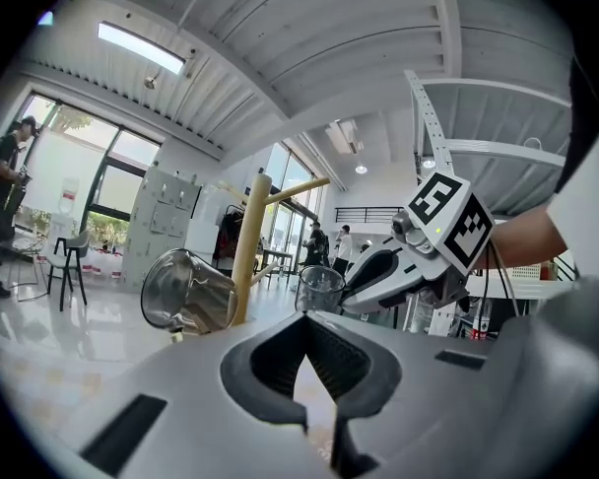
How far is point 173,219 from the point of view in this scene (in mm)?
1933

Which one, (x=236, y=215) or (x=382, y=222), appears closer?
(x=236, y=215)

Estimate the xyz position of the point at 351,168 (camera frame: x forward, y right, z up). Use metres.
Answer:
(6.281, 2.393, 3.327)

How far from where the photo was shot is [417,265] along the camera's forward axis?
0.403 ft

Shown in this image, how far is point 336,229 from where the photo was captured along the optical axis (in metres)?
7.156

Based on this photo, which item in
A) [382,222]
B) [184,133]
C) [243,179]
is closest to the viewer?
[184,133]

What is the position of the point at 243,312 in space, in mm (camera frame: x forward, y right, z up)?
(137, -57, -74)

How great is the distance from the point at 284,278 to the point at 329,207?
4147 millimetres

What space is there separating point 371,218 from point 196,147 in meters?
6.609

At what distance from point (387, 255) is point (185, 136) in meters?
3.585

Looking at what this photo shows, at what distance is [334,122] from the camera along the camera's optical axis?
4.033 m

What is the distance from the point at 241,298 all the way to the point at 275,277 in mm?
4070

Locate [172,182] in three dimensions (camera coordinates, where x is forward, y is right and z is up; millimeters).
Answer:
(1844, -1996, 888)

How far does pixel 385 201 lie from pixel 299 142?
4280mm

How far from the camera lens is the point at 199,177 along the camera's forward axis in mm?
2545

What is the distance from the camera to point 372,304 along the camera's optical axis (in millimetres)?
147

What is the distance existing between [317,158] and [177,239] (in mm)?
5505

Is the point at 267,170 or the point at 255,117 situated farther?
the point at 267,170

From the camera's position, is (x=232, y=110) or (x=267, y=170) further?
(x=267, y=170)

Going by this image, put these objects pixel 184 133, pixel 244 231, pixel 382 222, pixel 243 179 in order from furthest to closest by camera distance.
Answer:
pixel 382 222, pixel 243 179, pixel 184 133, pixel 244 231

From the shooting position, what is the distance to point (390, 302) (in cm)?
13.7

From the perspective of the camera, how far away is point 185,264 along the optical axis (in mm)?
81

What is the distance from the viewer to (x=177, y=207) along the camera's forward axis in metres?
1.963
